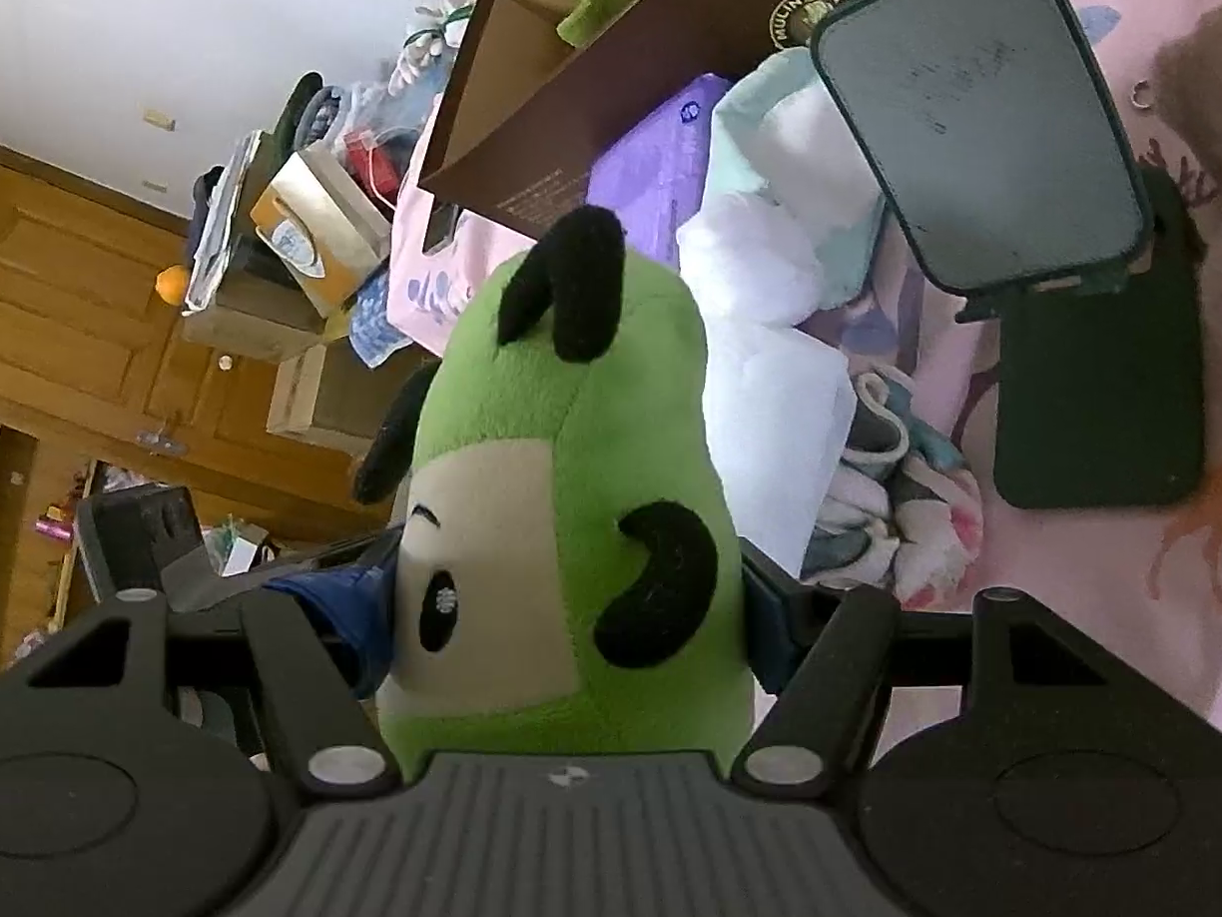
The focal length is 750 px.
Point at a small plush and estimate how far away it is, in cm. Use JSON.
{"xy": [569, 588], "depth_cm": 9.3}
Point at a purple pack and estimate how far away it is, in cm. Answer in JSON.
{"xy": [647, 178], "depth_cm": 32.1}
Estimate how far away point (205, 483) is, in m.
2.419
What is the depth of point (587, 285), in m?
0.102
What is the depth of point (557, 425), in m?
0.101
